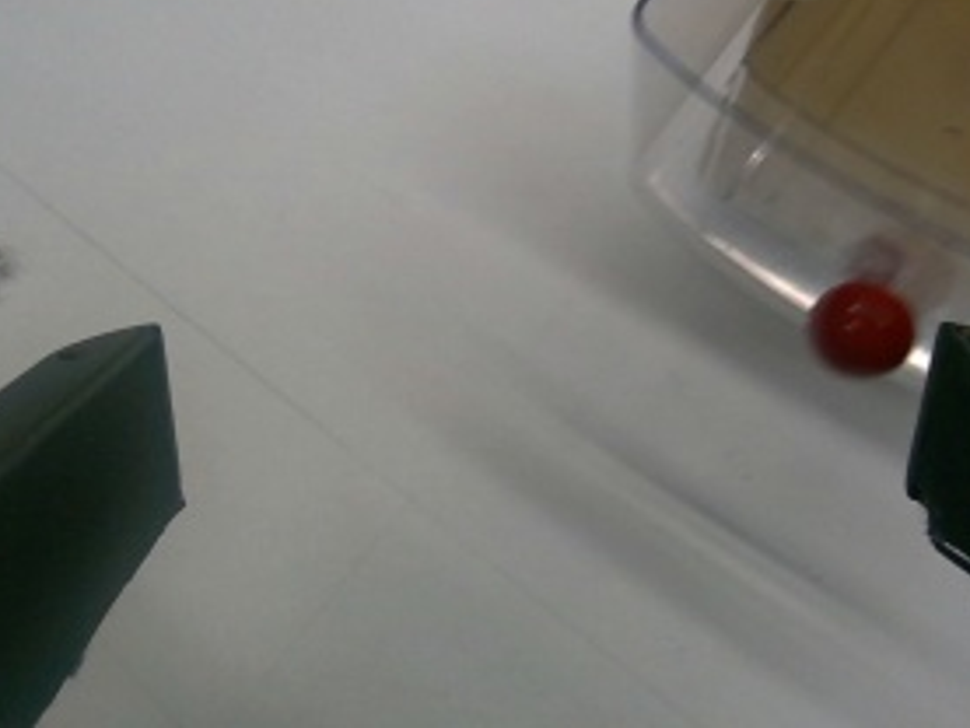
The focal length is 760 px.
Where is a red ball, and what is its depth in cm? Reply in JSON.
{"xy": [863, 327], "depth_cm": 12.6}
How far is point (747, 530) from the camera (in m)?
0.23
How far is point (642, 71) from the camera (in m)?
0.32
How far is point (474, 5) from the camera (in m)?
0.34
